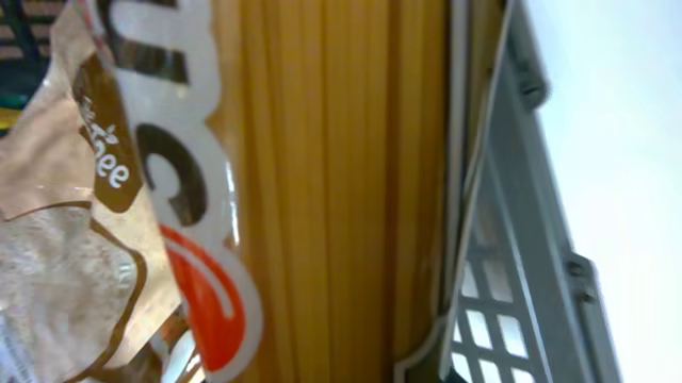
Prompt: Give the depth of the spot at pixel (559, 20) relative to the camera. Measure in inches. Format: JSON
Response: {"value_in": 9}

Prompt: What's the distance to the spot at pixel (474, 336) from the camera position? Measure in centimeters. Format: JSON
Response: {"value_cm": 23}

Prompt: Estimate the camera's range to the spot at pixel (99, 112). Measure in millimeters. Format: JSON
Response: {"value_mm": 148}

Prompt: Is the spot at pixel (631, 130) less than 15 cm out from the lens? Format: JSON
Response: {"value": false}

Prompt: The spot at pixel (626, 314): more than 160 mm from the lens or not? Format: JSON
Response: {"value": true}

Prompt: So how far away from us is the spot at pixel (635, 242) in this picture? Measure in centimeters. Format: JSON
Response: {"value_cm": 23}

